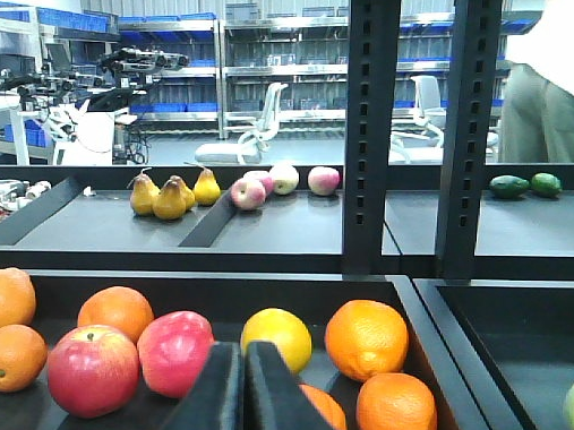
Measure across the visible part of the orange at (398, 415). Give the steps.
Physical span ≈ 6.9 cm
Endpoints: (357, 415), (436, 415)
Span in the image = 436 - 357 = 79 px
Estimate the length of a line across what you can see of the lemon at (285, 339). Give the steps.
Physical span ≈ 8.2 cm
Endpoints: (245, 322), (311, 351)
Span in the image = sqrt((311 - 245)^2 + (351 - 322)^2) = 72 px
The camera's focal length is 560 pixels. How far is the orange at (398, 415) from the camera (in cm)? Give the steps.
Depth = focal length * physical span / span in the image = 560 * 6.9 / 79 = 48.9 cm
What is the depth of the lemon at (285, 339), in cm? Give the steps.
Depth = focal length * physical span / span in the image = 560 * 8.2 / 72 = 63.8 cm
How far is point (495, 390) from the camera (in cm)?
51.8
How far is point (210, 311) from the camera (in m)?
0.798
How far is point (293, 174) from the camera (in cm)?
145.6
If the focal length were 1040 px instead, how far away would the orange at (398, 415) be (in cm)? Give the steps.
Depth = focal length * physical span / span in the image = 1040 * 6.9 / 79 = 90.8 cm
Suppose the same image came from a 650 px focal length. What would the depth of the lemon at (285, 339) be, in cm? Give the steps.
Depth = focal length * physical span / span in the image = 650 * 8.2 / 72 = 74.0 cm
